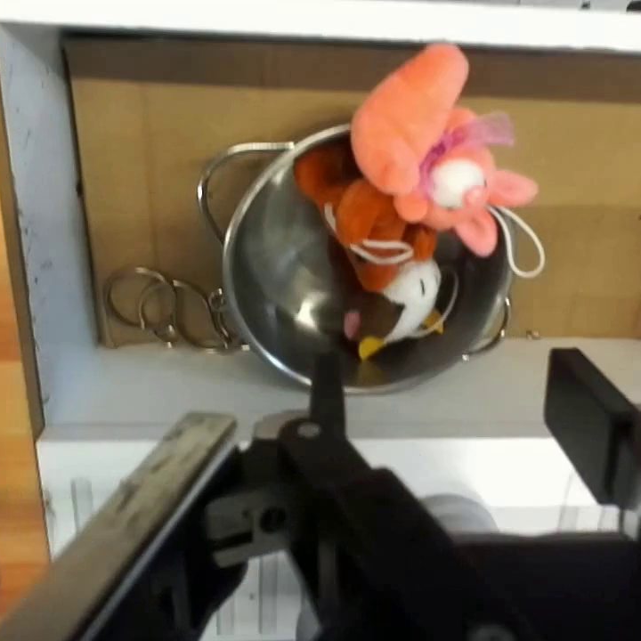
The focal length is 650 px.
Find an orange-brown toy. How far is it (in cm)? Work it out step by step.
Position in the image: (385, 241)
Opposite edges: (321, 145), (401, 262)
Apparent size = sqrt((401 - 321)^2 + (262 - 145)^2) = 142 px
True size ≈ 5.8 cm
Depth = focal length * true size / apparent size = 650 * 5.8 / 142 = 26.5 cm
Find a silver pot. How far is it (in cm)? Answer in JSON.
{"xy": [282, 288], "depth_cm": 29.2}
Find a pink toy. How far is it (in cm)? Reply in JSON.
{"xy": [421, 139], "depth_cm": 23.8}
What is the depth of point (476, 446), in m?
0.262
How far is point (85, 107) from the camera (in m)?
0.281
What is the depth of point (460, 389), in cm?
30.0
